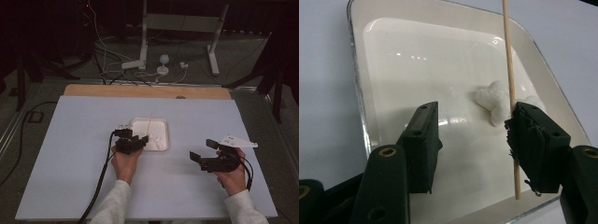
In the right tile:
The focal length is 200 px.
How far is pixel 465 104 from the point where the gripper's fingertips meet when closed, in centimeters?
2.7

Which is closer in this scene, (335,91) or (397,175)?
(397,175)

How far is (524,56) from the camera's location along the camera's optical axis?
180 mm

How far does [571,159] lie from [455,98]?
0.08m

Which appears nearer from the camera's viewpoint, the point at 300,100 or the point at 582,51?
the point at 300,100

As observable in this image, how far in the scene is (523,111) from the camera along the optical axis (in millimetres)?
88

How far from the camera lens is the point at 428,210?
0.10 metres

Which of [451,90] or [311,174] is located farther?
[451,90]

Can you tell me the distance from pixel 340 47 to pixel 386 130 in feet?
0.19

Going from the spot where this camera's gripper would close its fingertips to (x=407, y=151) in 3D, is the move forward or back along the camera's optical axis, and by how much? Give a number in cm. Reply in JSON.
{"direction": "back", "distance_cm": 4.0}

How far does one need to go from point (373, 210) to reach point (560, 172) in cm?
6.0

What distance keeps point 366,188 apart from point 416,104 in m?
0.07

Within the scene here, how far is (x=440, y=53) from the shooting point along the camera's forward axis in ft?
0.48

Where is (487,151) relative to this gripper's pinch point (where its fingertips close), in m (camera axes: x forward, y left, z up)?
(0.013, -0.009, -0.018)

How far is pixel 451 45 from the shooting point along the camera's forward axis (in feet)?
0.51

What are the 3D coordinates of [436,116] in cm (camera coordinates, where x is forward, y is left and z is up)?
(9.6, 0.6, -0.2)

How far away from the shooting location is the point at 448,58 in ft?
0.49

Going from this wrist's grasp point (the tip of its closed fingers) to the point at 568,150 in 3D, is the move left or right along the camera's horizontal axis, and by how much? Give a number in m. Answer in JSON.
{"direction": "right", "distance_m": 0.025}

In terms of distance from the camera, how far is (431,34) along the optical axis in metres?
0.15

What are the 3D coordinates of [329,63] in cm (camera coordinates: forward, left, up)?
(11.2, 6.4, 2.6)

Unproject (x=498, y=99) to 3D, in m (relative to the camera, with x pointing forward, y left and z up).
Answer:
(0.129, -0.032, 0.008)

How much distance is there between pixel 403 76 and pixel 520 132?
0.08 m

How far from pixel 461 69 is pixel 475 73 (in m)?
0.01

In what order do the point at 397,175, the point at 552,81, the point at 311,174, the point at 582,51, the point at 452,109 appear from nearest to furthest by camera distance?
the point at 397,175 → the point at 311,174 → the point at 452,109 → the point at 552,81 → the point at 582,51

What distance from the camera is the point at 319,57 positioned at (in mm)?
111

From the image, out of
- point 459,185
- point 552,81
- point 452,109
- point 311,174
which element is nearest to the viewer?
point 311,174

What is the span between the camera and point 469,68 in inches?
6.02
